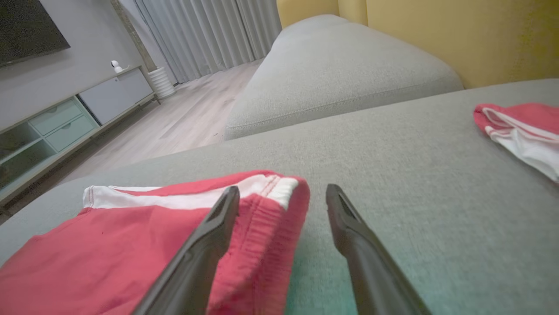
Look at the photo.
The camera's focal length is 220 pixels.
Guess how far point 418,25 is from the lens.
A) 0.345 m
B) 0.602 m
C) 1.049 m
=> B) 0.602 m
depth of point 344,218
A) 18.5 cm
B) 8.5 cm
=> B) 8.5 cm
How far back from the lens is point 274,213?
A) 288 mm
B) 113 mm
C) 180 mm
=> B) 113 mm
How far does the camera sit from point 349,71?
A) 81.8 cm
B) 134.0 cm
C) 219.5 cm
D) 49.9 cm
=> D) 49.9 cm
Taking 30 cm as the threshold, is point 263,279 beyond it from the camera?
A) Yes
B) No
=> B) No
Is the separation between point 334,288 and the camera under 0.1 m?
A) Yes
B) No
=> B) No
